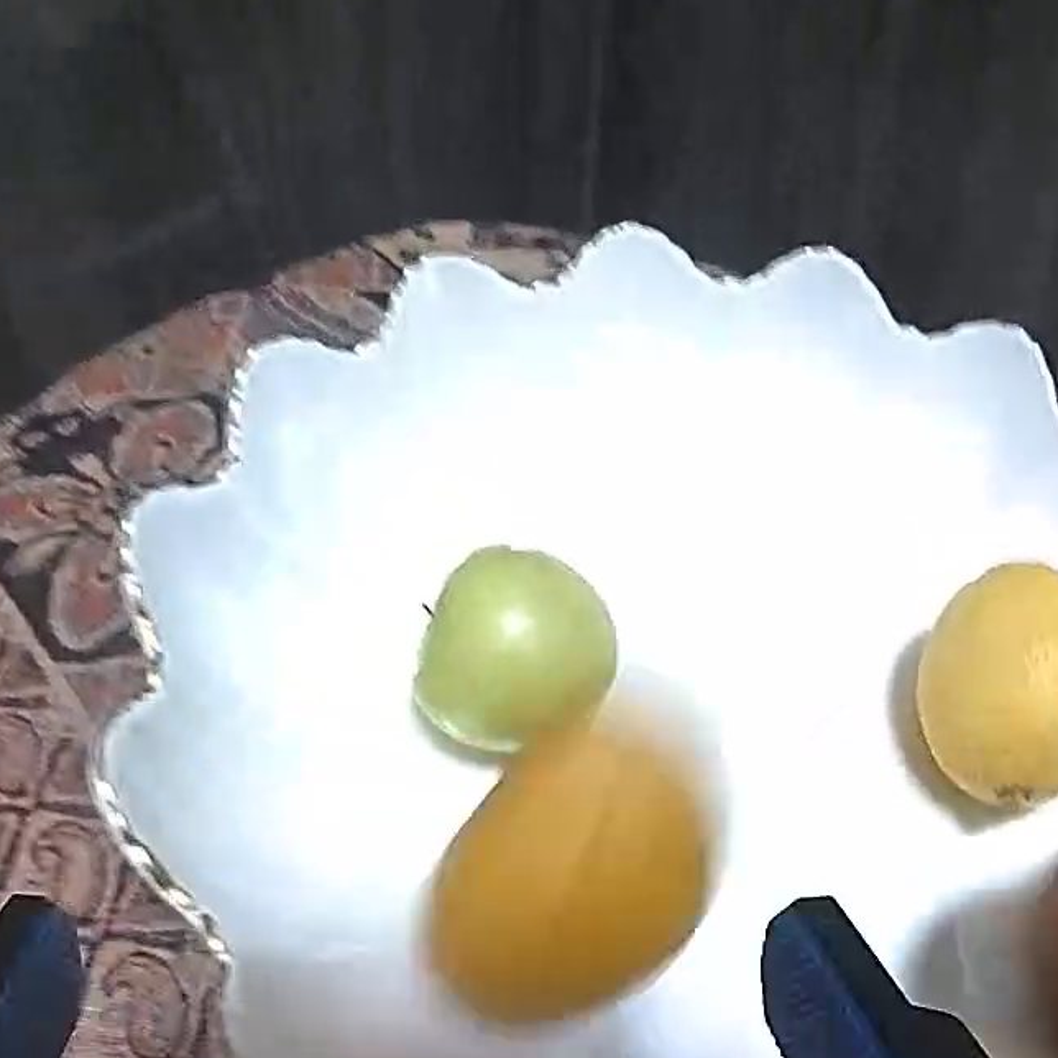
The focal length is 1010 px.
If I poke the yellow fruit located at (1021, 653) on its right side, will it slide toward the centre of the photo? yes
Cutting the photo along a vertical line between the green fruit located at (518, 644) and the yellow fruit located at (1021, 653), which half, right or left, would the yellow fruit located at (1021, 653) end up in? right
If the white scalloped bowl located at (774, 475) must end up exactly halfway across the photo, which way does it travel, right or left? left
